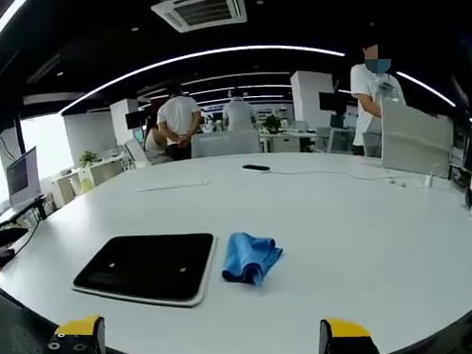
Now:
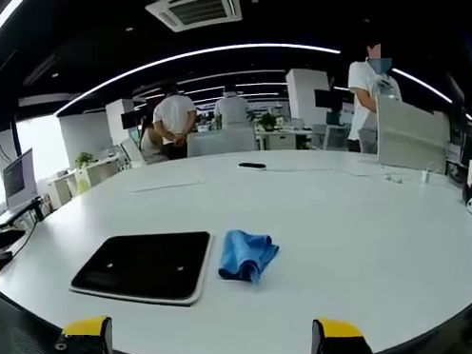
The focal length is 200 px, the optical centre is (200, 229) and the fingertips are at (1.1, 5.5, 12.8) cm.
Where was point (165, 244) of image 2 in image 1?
[169, 245]
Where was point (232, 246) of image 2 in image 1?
[236, 249]
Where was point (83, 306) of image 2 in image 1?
[84, 306]
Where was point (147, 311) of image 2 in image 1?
[149, 312]
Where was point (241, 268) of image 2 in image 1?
[244, 271]
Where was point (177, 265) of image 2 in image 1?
[180, 267]
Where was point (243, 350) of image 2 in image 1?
[247, 352]
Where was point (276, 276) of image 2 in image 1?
[279, 278]
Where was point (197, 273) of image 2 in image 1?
[200, 275]
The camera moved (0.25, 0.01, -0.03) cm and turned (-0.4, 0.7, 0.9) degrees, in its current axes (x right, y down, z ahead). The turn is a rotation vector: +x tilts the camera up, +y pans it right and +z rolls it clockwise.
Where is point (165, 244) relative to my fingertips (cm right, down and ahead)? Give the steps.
Match in image 1: (169, 245)
Lens distortion: small
Corrected for the turn = (169, 245) rotated by (0.4, -0.7, -0.9) degrees = (167, 244)
Shift in x = 167 - 165 = 2 px, too small to triangulate
Depth ≈ 35.1 cm
Right of the camera ≈ -6.3 cm
Down from the camera ≈ 2.7 cm
Offset = (right, down, depth) - fingertips = (-6.3, 2.7, 35.1) - (1.1, 5.5, 12.8) = (-7.4, -2.8, 22.3) cm
Between the fingers? no
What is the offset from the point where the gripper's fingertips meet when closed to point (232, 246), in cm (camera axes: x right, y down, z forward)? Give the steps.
Match in image 1: (236, 249)
Lens distortion: small
Corrected for the turn = (236, 249) rotated by (0.4, -0.7, -0.9) degrees = (234, 247)
Shift in x = 234 - 232 = 2 px, too small to triangulate
Depth ≈ 28.5 cm
Right of the camera ≈ 4.7 cm
Down from the camera ≈ 2.5 cm
Offset = (right, down, depth) - fingertips = (4.7, 2.5, 28.5) - (1.1, 5.5, 12.8) = (3.6, -3.0, 15.7) cm
Between the fingers? no
